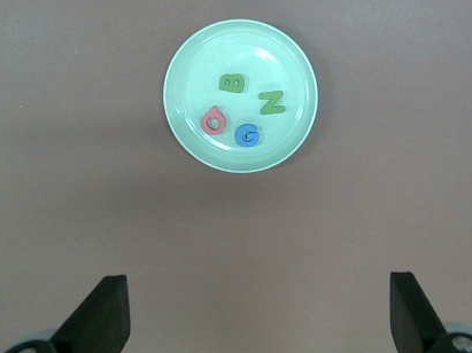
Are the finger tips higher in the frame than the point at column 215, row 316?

Yes.

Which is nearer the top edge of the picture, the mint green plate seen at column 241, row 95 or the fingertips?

The mint green plate seen at column 241, row 95.

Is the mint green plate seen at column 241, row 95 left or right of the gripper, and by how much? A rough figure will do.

2 inches to the left.

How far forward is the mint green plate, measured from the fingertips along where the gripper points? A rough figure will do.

Approx. 17 inches.

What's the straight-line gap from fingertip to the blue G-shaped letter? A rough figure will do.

Approx. 17 inches.

